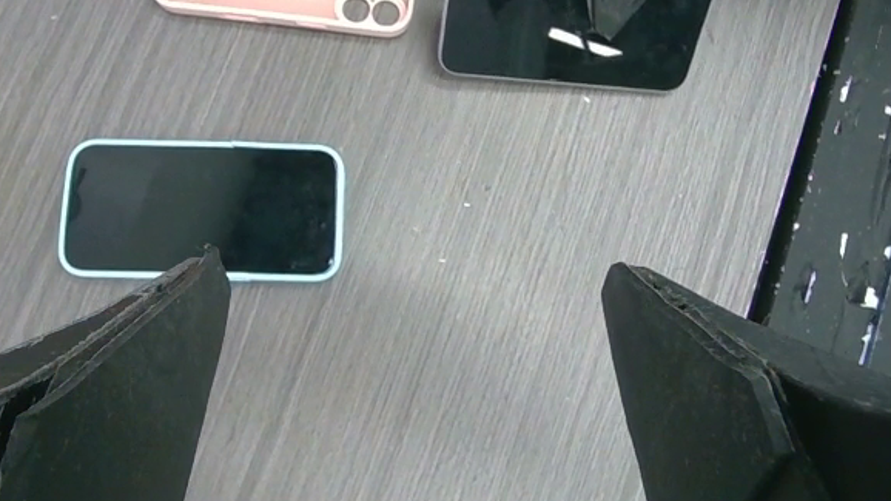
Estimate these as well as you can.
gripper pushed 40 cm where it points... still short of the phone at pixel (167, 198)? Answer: no
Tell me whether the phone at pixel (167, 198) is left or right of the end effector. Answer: left
